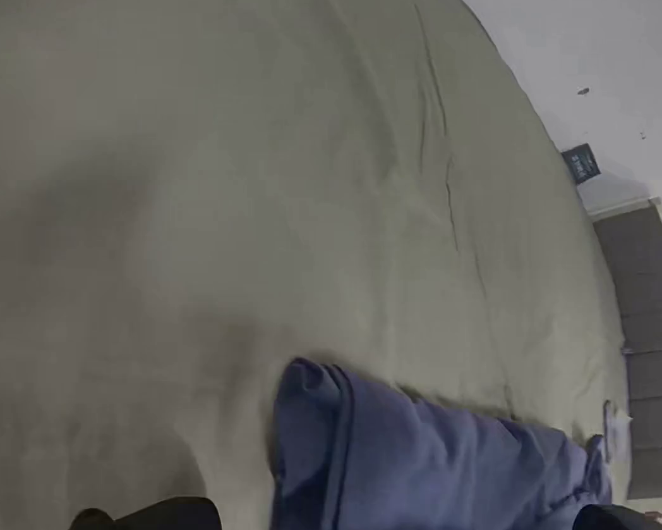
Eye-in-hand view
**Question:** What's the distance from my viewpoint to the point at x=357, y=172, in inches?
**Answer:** 8.6 inches

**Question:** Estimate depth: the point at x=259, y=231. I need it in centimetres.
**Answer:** 15.9 centimetres

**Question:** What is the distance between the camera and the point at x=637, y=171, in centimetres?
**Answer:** 103.6 centimetres

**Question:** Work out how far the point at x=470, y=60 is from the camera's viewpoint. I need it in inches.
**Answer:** 21.4 inches

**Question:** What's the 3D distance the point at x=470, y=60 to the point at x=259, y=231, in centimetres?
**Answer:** 58.1 centimetres

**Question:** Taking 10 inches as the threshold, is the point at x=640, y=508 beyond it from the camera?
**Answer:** yep

